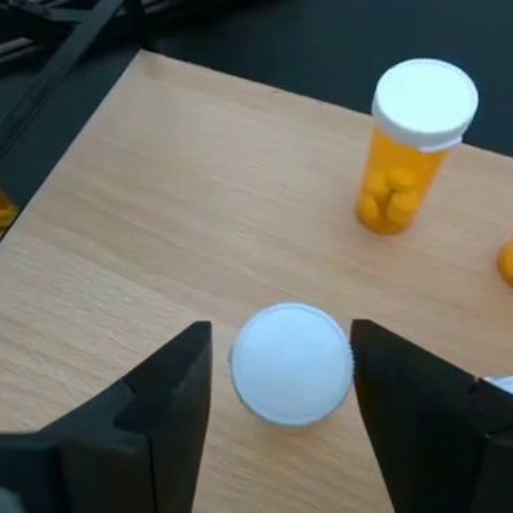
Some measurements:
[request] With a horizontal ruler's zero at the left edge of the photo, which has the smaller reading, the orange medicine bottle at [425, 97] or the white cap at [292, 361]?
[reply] The white cap.
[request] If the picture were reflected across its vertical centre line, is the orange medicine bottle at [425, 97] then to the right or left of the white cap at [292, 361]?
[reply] Left.
